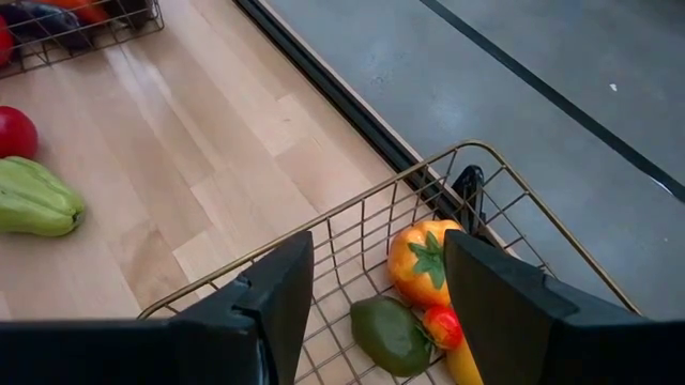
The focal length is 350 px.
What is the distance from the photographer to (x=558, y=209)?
1.280m

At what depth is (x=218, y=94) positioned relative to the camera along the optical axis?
1.431ft

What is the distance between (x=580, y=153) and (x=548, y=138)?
0.443 ft

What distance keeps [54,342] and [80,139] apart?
46.3 cm

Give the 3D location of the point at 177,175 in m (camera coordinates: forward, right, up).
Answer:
(0.386, -0.186, 0.020)

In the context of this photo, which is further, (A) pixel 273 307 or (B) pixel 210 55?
(B) pixel 210 55

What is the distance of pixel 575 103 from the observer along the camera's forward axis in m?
1.500

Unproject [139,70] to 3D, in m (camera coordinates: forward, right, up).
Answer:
(0.448, -0.265, 0.161)

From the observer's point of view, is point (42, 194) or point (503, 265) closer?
point (503, 265)

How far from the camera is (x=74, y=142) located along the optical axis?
0.397 meters

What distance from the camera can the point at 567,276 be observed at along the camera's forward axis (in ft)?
3.857

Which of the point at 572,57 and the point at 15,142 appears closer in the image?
the point at 15,142

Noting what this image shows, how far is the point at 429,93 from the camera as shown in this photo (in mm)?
1494

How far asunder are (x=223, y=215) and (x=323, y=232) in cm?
10.8

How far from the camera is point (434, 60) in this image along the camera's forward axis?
1.578m

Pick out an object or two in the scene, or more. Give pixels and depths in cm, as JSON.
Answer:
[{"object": "orange pepper", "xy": [421, 263], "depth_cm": 29.7}]

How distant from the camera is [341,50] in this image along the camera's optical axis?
1578 millimetres

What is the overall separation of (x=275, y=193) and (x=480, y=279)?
1.050ft
